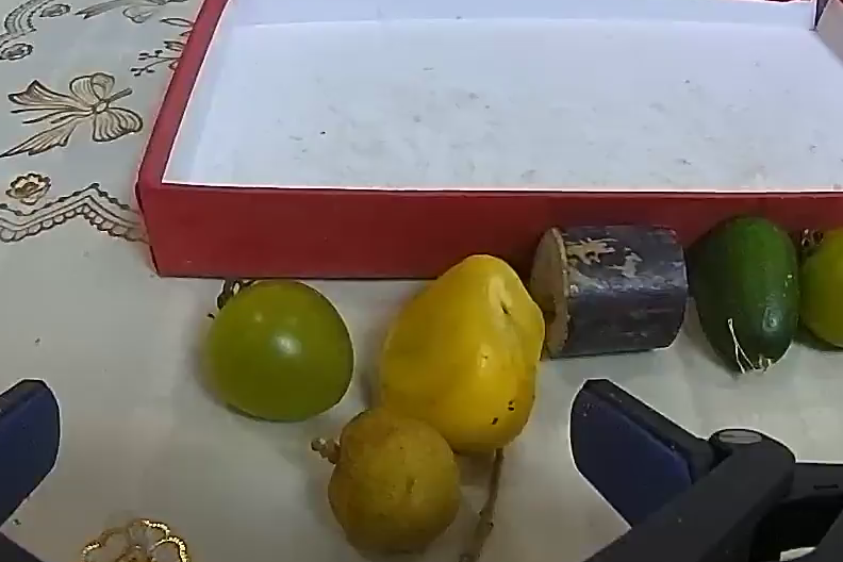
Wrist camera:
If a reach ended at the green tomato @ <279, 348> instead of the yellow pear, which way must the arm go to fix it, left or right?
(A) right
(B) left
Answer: A
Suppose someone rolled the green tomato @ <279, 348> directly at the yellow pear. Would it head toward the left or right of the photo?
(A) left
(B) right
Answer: B
